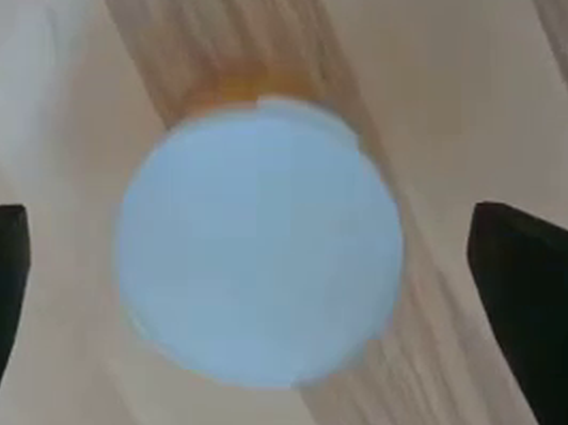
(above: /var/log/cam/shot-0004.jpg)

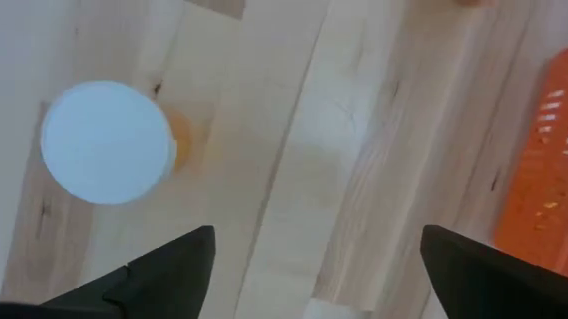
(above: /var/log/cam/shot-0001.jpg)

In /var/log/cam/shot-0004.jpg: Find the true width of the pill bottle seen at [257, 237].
45mm

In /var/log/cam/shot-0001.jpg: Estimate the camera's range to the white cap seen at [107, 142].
117mm

